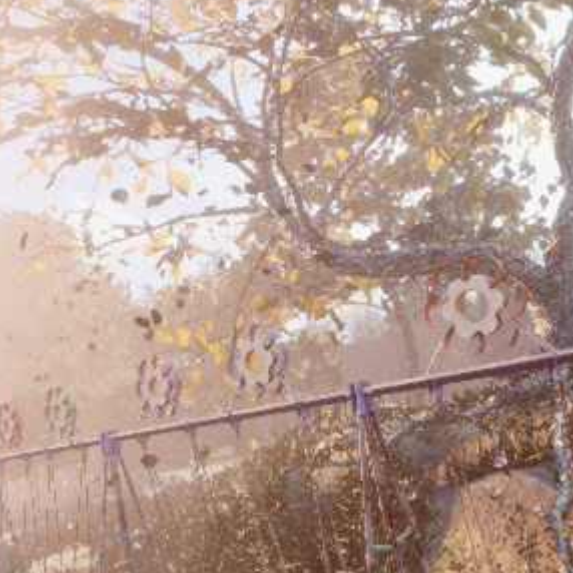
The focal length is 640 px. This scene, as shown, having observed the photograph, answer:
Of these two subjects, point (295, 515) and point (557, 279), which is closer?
point (295, 515)

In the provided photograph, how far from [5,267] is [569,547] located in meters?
55.0

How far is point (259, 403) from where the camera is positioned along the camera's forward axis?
184 feet

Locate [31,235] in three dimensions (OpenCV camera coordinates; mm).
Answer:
(-24114, -4689, 58704)

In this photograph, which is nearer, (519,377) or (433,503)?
(433,503)

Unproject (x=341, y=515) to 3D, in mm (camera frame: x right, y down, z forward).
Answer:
(1403, 6108, 16827)

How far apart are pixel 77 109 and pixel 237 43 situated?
6.57m

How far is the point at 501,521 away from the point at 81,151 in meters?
16.2

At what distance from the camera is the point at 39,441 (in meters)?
43.4

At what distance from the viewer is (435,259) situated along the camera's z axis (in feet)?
69.9

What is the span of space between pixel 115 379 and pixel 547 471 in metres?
51.8

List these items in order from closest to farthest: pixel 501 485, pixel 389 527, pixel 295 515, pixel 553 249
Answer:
1. pixel 389 527
2. pixel 501 485
3. pixel 295 515
4. pixel 553 249

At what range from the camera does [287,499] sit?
59.2 ft

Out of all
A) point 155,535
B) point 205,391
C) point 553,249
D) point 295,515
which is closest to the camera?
point 295,515

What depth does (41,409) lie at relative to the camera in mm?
43678

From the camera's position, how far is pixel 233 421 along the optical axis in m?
9.91

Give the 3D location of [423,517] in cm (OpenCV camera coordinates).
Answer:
(347, 600, 1655)

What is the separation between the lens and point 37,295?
5971cm

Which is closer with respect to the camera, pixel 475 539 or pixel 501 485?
pixel 475 539

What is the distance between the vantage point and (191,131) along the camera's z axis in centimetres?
1437

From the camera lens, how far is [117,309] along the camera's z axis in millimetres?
59591

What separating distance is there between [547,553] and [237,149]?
1379 cm

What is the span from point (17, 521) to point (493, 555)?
1589 inches
